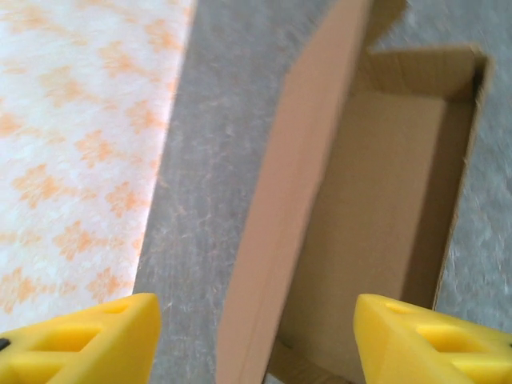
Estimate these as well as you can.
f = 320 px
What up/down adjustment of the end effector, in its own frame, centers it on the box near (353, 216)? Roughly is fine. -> 79 mm down
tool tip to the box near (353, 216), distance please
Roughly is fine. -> 227 mm
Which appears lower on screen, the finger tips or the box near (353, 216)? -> the finger tips
